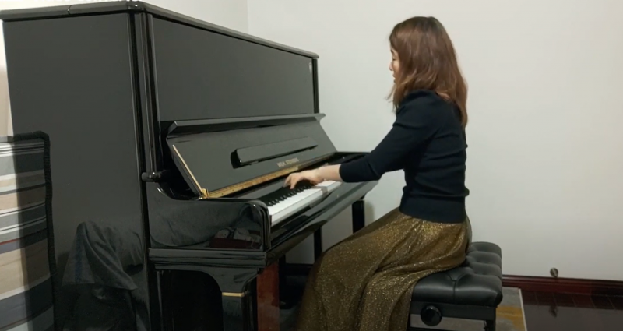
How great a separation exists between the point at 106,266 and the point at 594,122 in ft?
7.29

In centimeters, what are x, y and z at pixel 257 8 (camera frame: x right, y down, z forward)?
(-29, -84, 296)

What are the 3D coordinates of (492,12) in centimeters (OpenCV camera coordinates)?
(86, -72, 263)

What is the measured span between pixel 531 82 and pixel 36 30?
212 cm

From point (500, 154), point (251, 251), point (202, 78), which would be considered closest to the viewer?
point (251, 251)

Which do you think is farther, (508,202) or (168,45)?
(508,202)

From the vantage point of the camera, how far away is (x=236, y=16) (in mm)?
2848

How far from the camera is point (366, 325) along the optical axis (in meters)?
1.57

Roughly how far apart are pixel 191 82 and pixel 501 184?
5.77 feet

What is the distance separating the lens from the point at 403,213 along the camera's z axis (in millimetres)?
1733

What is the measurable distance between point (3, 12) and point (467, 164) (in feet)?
6.85

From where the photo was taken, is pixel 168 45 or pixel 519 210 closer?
pixel 168 45

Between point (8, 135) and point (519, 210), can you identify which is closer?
point (8, 135)

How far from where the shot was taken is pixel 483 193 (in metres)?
2.74

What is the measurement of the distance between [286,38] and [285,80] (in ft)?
2.60

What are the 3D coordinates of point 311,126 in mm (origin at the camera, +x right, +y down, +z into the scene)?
(2, -165, 2350)

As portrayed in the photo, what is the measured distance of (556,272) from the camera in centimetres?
270

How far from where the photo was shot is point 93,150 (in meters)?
1.37

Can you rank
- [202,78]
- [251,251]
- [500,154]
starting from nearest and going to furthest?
[251,251], [202,78], [500,154]

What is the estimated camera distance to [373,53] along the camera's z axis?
281cm

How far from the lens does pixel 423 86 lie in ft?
5.41

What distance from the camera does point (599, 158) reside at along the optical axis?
102 inches

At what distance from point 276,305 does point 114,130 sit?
74 cm
